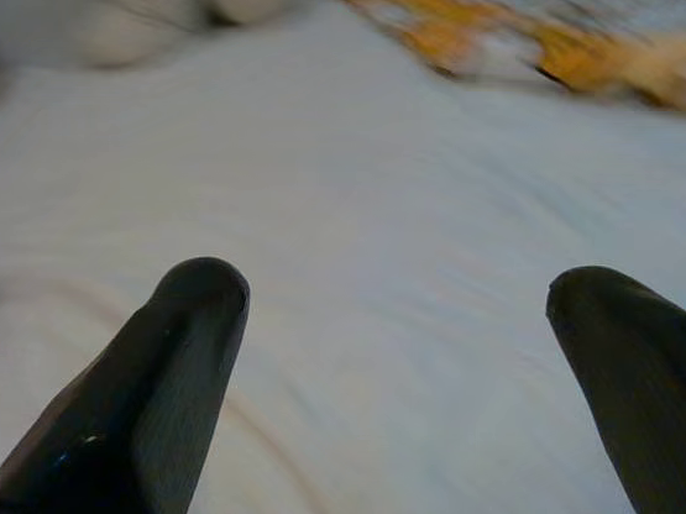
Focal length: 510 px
Which one is deeper in the image, the spot at (x=415, y=360) or the spot at (x=408, y=218)? Reply in plain English.

When the spot at (x=408, y=218) and the spot at (x=415, y=360) are compared by camera distance, the farther is the spot at (x=408, y=218).

Which one is deeper in the image, the spot at (x=640, y=412) or the spot at (x=582, y=198)? Reply in plain English.

When the spot at (x=582, y=198) and the spot at (x=640, y=412) are compared by camera distance, the farther is the spot at (x=582, y=198).

Which one is deeper in the image, the spot at (x=351, y=177) or the spot at (x=469, y=488)? Reply in plain English.

When the spot at (x=469, y=488) and the spot at (x=351, y=177) are compared by camera distance, the farther is the spot at (x=351, y=177).

The spot at (x=333, y=176) — depth in centimetres? Reply in plain English.

The spot at (x=333, y=176) appears at a camera distance of 54.7 centimetres.

How long would a straight line from the spot at (x=582, y=198) to the spot at (x=415, y=360) be in centimetres? Reply in plain English.

distance from the spot at (x=582, y=198) to the spot at (x=415, y=360) is roughly 21.9 centimetres

How far does the spot at (x=469, y=488) sit from the spot at (x=640, y=412) in centimetres? Reply in plain English.

The spot at (x=469, y=488) lies at a distance from the spot at (x=640, y=412) of about 22.3 centimetres.

